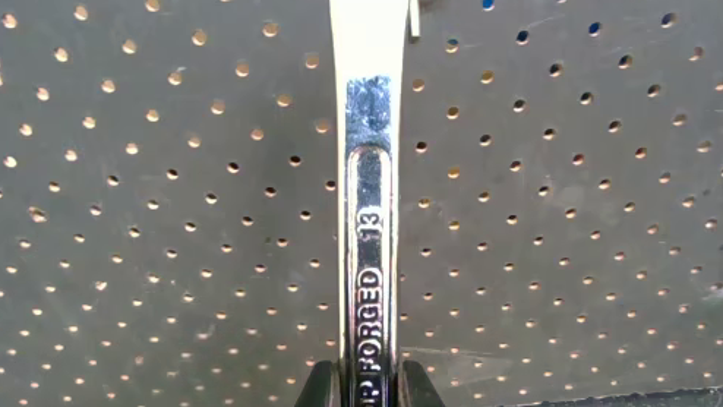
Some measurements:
**Tell which is farther away: the spot at pixel [253, 148] or the spot at pixel [328, 368].
Options: the spot at pixel [253, 148] | the spot at pixel [328, 368]**
the spot at pixel [253, 148]

**the depth at the spot at pixel [69, 53]?
Options: 9.7cm | 31.0cm | 17.3cm | 55.4cm**
17.3cm

**Taking 39cm as the threshold, is the spot at pixel [6, 92] beyond it from the camera?
Options: Yes | No**
No

**Which is the far one, the spot at pixel [673, 242] or the spot at pixel [246, 76]?
Options: the spot at pixel [246, 76] | the spot at pixel [673, 242]**
the spot at pixel [673, 242]

